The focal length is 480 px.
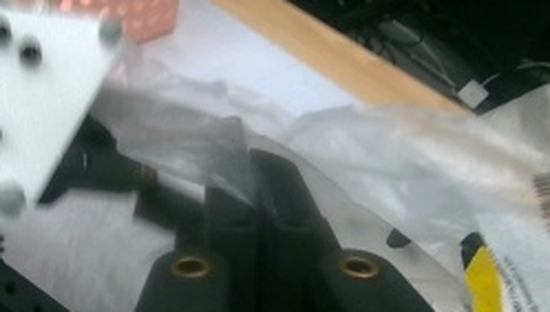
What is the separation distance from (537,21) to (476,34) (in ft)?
0.714

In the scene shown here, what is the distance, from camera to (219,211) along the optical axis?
0.109 meters

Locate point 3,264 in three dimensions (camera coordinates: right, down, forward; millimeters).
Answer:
(-68, 27, 111)

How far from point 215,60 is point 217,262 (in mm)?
310

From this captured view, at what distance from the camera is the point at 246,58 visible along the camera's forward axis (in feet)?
1.294

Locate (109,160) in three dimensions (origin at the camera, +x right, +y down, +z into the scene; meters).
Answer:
(-0.056, 0.001, 0.158)

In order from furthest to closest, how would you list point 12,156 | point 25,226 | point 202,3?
point 202,3 > point 25,226 > point 12,156

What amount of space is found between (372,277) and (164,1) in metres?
0.328

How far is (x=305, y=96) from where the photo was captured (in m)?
0.374

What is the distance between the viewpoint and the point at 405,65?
5.771 feet

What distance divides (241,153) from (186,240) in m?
0.036

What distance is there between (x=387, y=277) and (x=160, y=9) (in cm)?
33.0

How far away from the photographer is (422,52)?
6.047ft

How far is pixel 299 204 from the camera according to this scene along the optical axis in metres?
0.109

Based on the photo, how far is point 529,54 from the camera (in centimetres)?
158.6

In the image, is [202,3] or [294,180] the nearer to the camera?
[294,180]

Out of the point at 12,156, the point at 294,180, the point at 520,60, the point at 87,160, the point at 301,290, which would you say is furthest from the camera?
the point at 520,60

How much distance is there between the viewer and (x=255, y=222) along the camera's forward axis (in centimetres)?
10.6

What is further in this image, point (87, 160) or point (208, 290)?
point (87, 160)

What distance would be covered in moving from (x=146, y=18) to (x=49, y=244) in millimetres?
200

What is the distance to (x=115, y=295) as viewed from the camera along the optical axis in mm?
223

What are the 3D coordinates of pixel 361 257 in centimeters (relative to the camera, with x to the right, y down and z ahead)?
(1.6, 1.9, 9.4)

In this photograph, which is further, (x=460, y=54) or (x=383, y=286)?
(x=460, y=54)
